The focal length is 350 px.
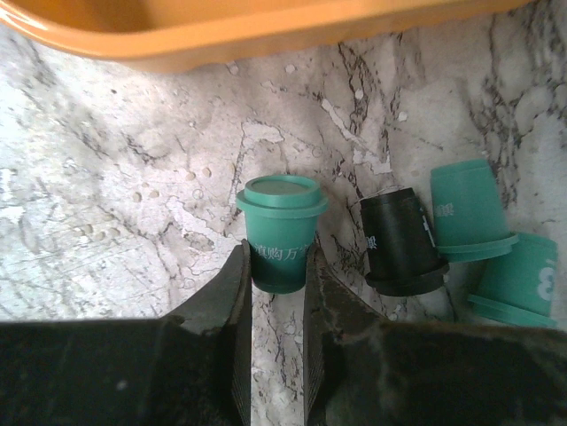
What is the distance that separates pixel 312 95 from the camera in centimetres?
16.0

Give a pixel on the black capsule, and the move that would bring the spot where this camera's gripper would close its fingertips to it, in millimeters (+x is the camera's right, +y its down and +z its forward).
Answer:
(398, 245), offset (53, -5, -3)

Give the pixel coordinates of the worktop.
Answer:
(132, 177)

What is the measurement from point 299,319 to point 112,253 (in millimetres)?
95

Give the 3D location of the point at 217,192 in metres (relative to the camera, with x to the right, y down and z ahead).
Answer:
(-0.031, -0.011, 0.161)

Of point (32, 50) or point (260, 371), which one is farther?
point (260, 371)

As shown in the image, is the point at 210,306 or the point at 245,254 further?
the point at 245,254

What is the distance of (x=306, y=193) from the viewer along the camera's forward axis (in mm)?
129

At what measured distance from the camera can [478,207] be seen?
0.486 ft

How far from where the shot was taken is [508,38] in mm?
167

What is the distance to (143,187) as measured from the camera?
0.512 ft

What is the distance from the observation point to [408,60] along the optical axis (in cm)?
16.3

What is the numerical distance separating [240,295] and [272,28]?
0.07 metres

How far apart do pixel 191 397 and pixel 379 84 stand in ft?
0.49

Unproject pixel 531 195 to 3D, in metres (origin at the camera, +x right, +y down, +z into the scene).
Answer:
(0.129, -0.010, 0.181)

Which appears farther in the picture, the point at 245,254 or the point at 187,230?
the point at 187,230

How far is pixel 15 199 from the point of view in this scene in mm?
150

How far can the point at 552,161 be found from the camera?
7.09 inches

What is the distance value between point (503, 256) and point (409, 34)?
0.374 feet
